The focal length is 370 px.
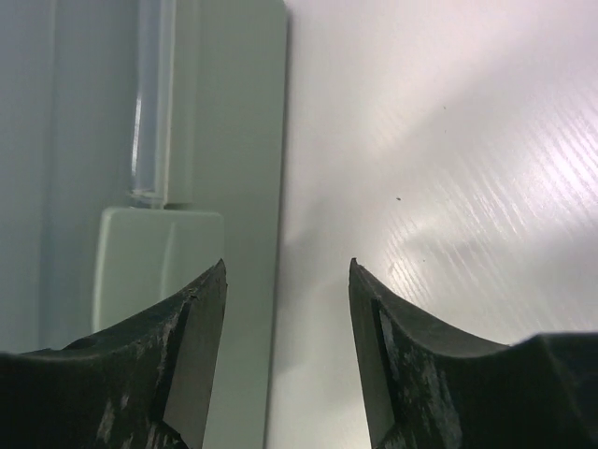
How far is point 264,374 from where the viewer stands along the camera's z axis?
0.27 metres

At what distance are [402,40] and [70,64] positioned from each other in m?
0.18

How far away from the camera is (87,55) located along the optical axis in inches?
6.93

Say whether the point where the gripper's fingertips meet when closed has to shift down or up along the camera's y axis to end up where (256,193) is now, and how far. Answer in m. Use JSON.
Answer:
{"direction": "up", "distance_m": 0.042}

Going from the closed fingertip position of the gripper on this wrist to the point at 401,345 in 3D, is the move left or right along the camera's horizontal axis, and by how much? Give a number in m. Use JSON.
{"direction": "right", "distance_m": 0.026}

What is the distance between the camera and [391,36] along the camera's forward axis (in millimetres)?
221

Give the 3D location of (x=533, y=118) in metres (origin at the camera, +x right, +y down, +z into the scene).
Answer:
(0.112, -0.052, 0.176)

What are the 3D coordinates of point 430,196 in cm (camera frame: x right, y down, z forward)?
(7.2, -1.7, 20.6)

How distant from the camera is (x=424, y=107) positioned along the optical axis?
208 mm

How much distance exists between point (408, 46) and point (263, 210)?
135 millimetres

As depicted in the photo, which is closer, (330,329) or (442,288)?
(442,288)

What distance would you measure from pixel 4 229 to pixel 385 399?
17.7 cm

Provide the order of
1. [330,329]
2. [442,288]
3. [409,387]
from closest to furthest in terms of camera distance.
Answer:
[409,387], [442,288], [330,329]

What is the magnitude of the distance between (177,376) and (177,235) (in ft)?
0.37

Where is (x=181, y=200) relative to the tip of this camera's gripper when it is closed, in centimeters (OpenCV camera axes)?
(-6.1, -3.4, 5.6)

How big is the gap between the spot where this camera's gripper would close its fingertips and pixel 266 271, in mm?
113

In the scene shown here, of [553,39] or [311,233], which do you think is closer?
[553,39]

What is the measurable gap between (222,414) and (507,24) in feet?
0.92

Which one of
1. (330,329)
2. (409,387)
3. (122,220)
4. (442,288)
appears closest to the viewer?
(409,387)

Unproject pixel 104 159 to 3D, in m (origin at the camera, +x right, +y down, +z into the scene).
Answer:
(-0.101, -0.034, 0.185)

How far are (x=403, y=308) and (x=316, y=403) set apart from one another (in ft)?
0.61

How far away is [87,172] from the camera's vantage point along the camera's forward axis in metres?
0.18

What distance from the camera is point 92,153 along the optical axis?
0.18 meters

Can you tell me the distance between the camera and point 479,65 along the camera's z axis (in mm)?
191

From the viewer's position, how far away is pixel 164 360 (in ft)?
0.27

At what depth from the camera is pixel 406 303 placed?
0.10 meters

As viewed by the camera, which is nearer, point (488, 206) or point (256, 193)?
point (488, 206)
